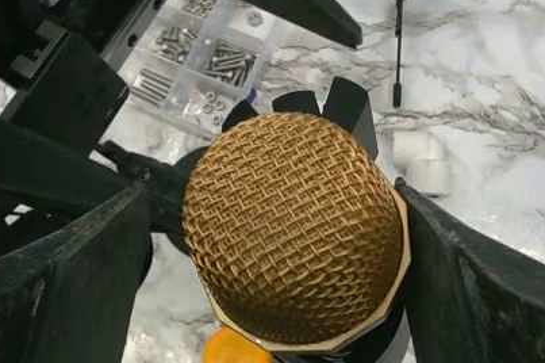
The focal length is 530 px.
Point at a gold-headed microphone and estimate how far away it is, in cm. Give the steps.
Location: (294, 218)
Opposite edges: (225, 132), (360, 335)
Apparent size = √((360 - 225)² + (335 - 132)²) = 244 px
Real size ≈ 5.8 cm
Depth = focal length × real size / apparent size = 530 × 5.8 / 244 = 12.6 cm
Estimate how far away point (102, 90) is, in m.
0.206
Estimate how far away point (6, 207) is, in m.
0.295
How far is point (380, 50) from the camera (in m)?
0.520
